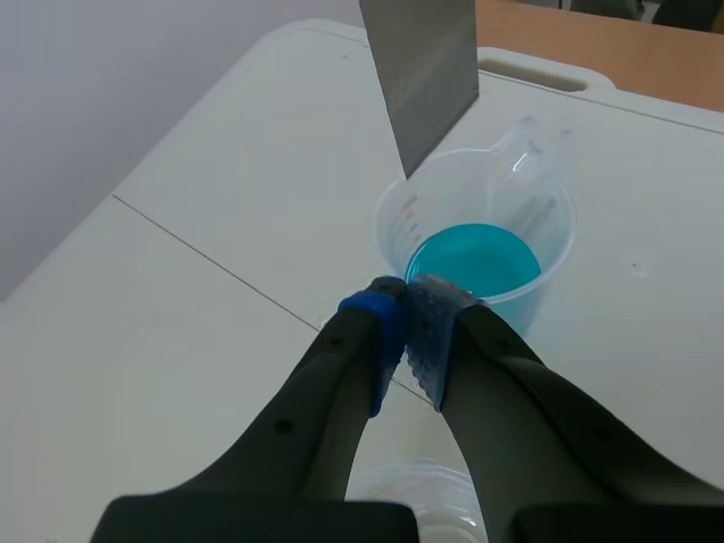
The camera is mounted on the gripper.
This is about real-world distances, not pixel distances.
distance point [651, 372] to point [424, 175]: 16.3cm
proximity winner point [248, 337] vs point [80, 44]: Point [248, 337]
sensor-to-point [202, 142] distance: 42.7cm
